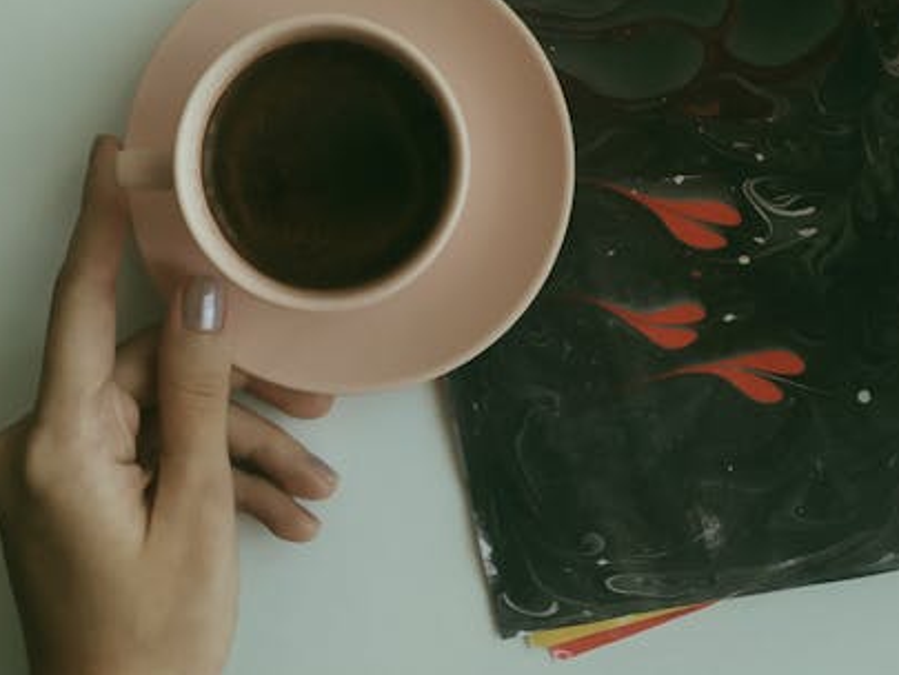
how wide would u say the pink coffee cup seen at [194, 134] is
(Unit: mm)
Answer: 88
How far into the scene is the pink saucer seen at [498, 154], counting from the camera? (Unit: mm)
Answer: 538
